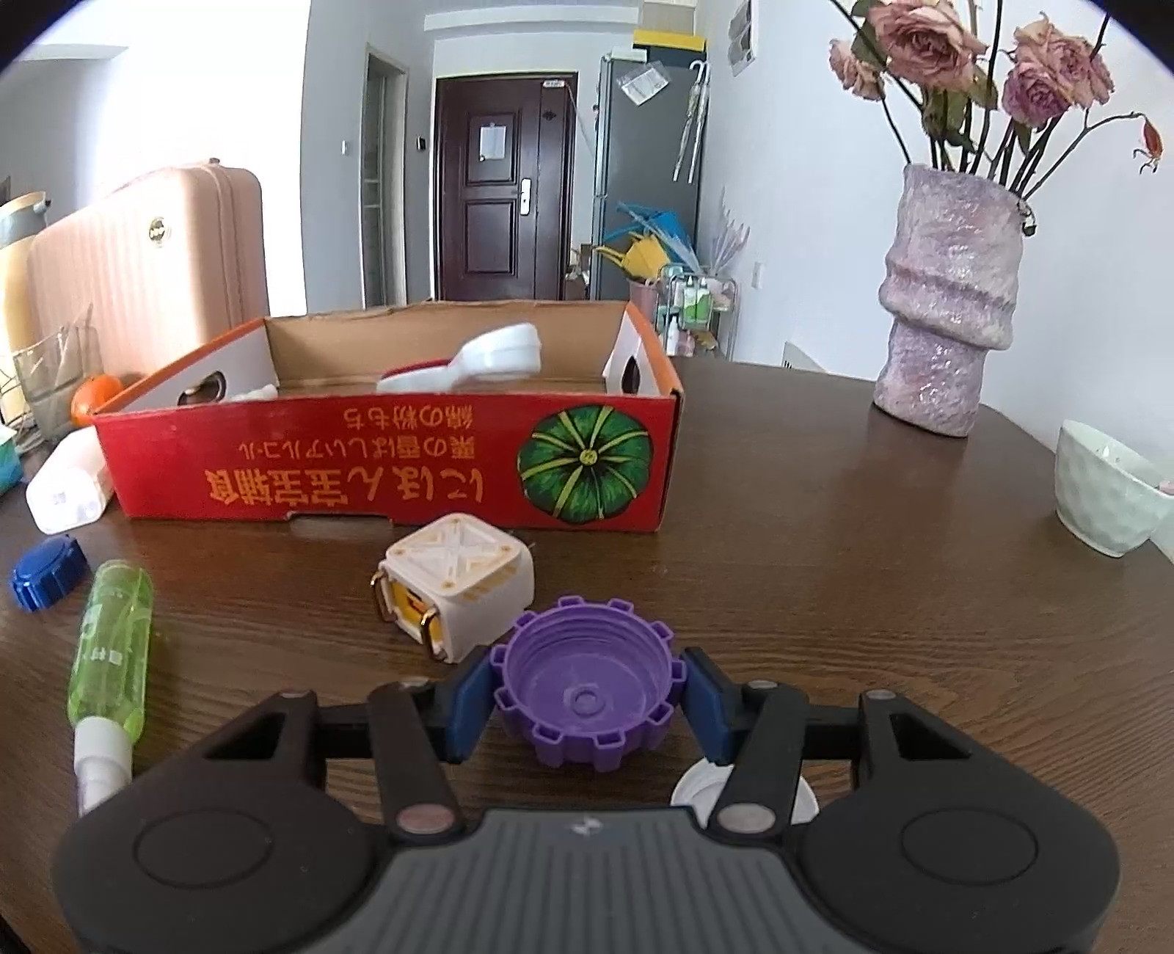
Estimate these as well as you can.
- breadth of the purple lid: 43 mm
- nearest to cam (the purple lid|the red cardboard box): the purple lid
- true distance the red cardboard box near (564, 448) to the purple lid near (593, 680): 121 mm
